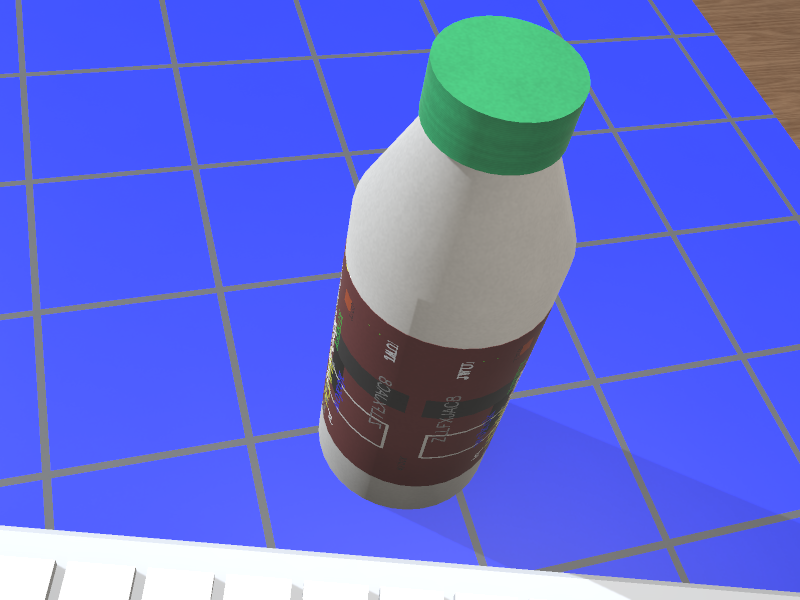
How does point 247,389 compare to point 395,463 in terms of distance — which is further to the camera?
point 247,389

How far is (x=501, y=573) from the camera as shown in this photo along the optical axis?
24.0 centimetres

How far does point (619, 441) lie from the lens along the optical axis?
0.939ft

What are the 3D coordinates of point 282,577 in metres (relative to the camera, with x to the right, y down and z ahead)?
(-0.029, 0.069, 0.231)

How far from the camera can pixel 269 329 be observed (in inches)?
11.52

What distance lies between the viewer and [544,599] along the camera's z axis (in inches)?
9.35

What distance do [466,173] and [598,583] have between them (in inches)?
4.96

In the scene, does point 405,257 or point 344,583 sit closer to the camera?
point 405,257

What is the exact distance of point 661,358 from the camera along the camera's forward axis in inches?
12.13

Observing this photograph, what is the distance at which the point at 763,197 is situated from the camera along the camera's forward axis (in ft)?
1.194

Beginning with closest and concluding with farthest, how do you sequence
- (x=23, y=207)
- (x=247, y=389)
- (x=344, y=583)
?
(x=344, y=583) → (x=247, y=389) → (x=23, y=207)

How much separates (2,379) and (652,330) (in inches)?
8.15

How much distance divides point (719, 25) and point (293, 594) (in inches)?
59.76

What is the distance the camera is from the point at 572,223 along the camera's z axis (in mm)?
198

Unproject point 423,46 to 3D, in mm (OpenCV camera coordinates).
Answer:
(10, -107, 390)

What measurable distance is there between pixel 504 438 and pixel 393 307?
0.332 ft

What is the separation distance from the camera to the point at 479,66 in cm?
16.8

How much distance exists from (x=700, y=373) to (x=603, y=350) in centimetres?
3.3

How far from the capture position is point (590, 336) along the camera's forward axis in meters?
0.309

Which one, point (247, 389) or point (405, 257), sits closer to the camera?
point (405, 257)

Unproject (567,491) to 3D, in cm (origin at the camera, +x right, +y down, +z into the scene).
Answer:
(4.9, 5.7, 27.3)

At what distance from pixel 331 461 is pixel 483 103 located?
134 millimetres

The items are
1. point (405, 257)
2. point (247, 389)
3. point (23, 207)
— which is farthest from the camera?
point (23, 207)
